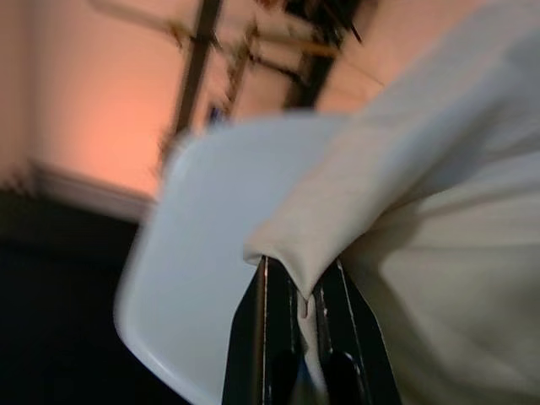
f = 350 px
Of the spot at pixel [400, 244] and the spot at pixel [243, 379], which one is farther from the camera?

The spot at pixel [400, 244].

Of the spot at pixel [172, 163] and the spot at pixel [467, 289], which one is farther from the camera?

The spot at pixel [172, 163].

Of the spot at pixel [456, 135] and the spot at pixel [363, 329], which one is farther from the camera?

The spot at pixel [456, 135].

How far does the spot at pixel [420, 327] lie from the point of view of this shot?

8.7 cm.

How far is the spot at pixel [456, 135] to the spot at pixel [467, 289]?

4.4 cm.

